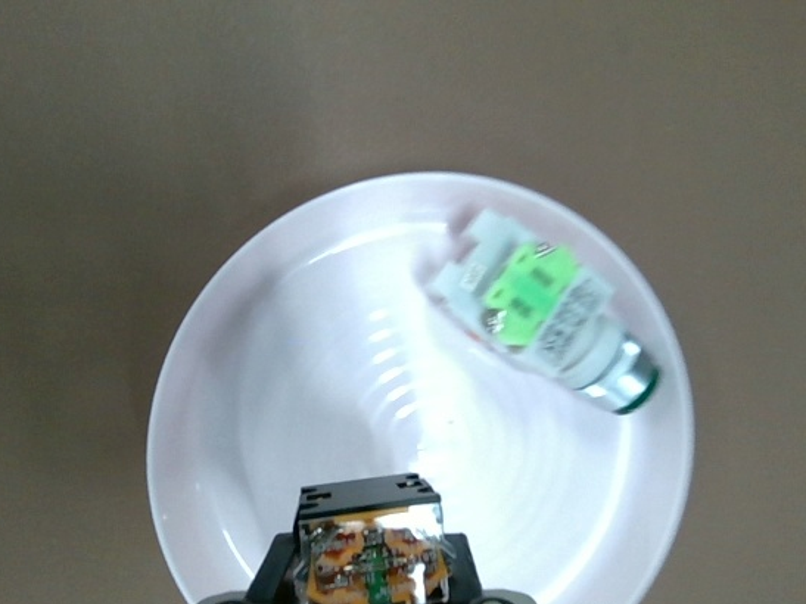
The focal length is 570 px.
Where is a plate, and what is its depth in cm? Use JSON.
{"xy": [314, 369], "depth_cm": 19.2}
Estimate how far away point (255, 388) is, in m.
0.19
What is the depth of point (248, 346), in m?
0.19
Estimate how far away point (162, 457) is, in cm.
17.7
